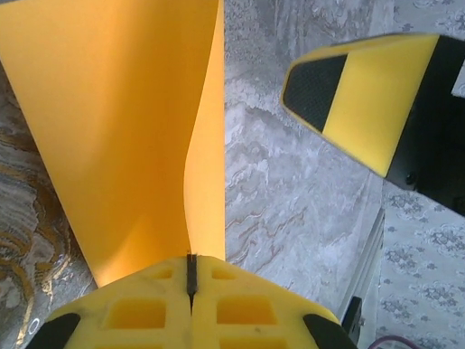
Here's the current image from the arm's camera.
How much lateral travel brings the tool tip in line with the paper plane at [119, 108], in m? I'd say 0.020 metres left.
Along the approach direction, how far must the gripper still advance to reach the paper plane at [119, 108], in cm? The paper plane at [119, 108]: 2.3 centimetres.
